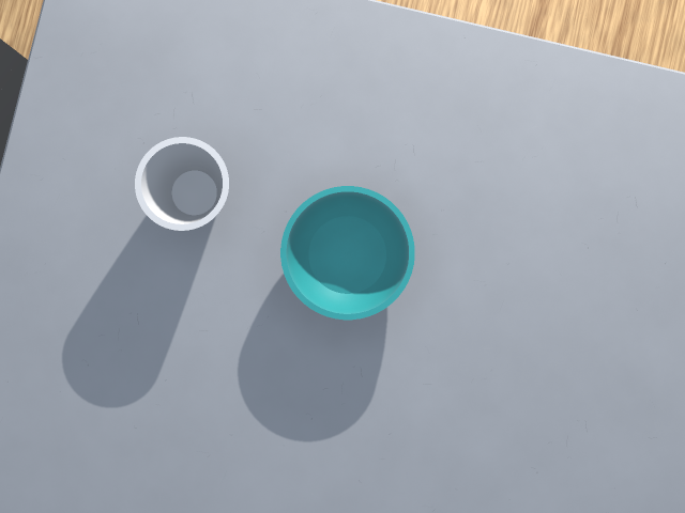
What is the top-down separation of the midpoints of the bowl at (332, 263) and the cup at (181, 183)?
Approx. 119 millimeters.
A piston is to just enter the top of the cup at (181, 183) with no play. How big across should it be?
Approx. 54 millimeters.
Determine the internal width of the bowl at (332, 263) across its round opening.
Approx. 84 millimeters.
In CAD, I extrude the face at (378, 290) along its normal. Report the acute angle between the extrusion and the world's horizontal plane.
Approx. 38°.
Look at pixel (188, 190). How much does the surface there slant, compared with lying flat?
Approx. 0°.
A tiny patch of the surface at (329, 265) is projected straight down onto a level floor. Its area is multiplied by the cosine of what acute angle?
Approx. 0°.
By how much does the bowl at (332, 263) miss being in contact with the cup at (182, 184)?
Approx. 44 millimeters.
